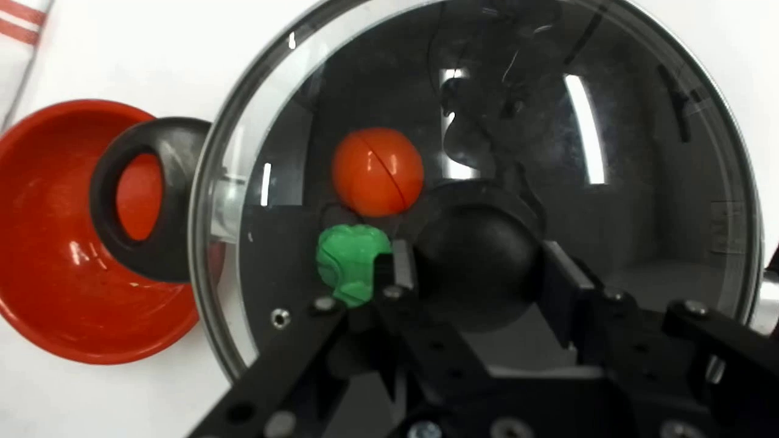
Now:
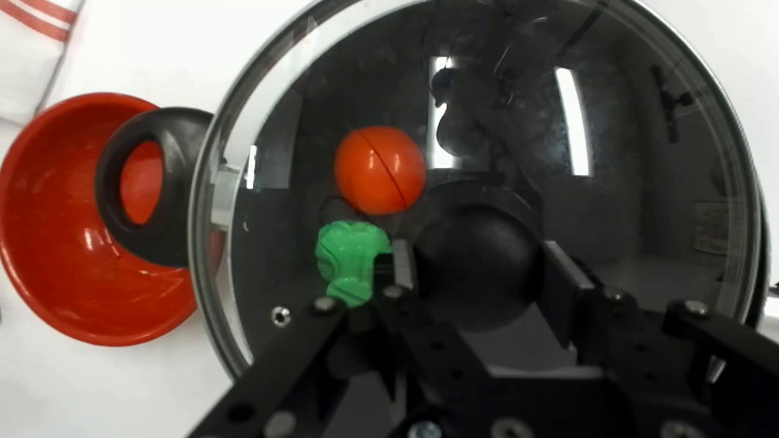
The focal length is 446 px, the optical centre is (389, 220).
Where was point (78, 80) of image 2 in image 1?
[51, 85]
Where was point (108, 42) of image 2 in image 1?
[82, 44]
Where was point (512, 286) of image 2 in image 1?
moved
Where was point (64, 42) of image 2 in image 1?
[34, 45]
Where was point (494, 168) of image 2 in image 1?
[507, 165]
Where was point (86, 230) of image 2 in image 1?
[71, 244]
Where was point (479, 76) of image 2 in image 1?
[490, 73]
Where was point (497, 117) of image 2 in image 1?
[509, 114]
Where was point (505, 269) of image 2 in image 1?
moved
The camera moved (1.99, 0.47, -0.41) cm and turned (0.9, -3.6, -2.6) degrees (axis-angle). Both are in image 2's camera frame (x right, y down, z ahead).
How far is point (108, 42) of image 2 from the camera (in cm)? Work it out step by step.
Match in image 1: (82, 44)
Lens distortion: small
Corrected for the turn = (82, 44) rotated by (-0.9, 3.6, 2.6) degrees = (131, 46)
Shift in x = 131 - 108 = 23 px
Pixels from centre = 131 - 389 = -258 px
Depth = (focal length * move right - pixels from centre * move ahead) / shift = (446 * 1.99 - (-258) * (-0.41)) / 23 = (887.54 - 105.78) / 23 = 781.76 / 23 = 34.0 cm
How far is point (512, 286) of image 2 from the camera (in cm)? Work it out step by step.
Match in image 1: it moved, so can't triangulate
Estimated depth: about 15.8 cm
